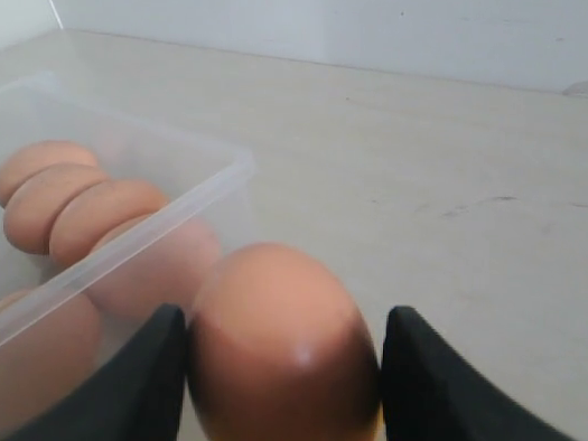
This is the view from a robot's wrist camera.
<question>In this picture, how far from the camera is the surface at [375, 53]?</question>
<answer>Approximately 0.444 m</answer>
<question>distance camera the surface at [361, 411]</question>
<answer>Approximately 0.108 m</answer>
<question>Is the surface at [584, 74] less than 0.7 m away from where the picture was taken?</question>
<answer>Yes</answer>
<question>How far off is the surface at [585, 365] from whoever took this picture?</question>
<answer>Approximately 0.186 m</answer>
<question>Which is farther from the spot the photo was taken from, the surface at [12, 290] or the surface at [451, 308]?</question>
<answer>The surface at [12, 290]</answer>
